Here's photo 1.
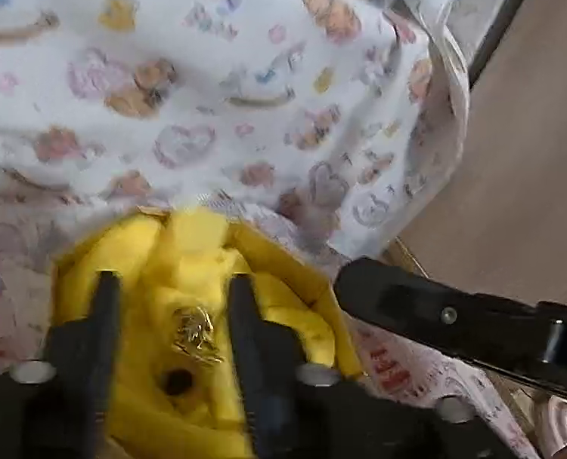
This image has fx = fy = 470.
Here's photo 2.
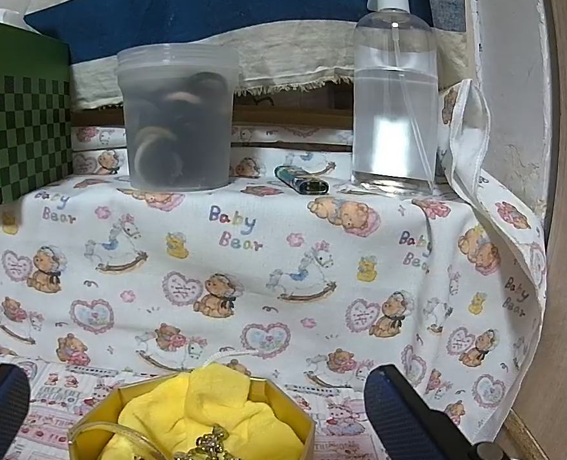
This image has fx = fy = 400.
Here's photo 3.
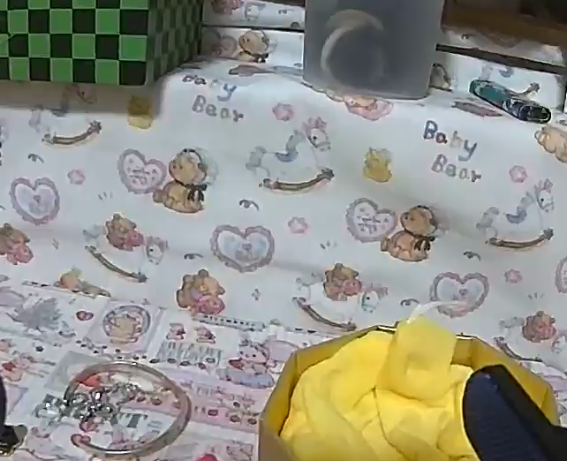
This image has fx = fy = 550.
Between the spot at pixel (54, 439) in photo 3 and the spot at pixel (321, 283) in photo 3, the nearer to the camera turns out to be the spot at pixel (54, 439) in photo 3.
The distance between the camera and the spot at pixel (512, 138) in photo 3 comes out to 11 in.
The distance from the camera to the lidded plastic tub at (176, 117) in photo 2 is 10 in.
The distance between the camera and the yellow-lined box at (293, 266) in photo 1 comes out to 8 in.
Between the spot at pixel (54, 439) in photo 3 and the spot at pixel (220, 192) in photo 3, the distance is 6 in.
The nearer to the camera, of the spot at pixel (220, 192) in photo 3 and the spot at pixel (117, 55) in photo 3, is the spot at pixel (117, 55) in photo 3.
